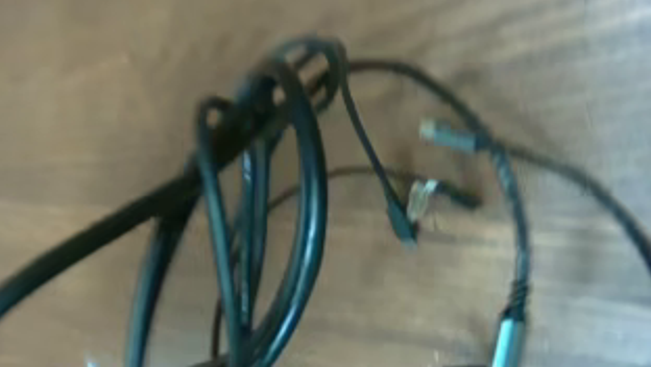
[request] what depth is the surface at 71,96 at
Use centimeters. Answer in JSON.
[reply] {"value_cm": 55.6}
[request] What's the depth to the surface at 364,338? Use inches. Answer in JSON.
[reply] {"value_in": 17.1}
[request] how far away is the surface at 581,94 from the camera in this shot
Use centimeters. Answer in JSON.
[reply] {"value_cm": 34.2}
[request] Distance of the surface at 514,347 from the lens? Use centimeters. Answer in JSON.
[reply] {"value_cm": 38.0}
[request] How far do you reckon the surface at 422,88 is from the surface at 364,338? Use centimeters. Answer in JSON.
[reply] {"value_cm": 16.1}
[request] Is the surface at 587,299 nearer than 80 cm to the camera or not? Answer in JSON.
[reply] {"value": true}
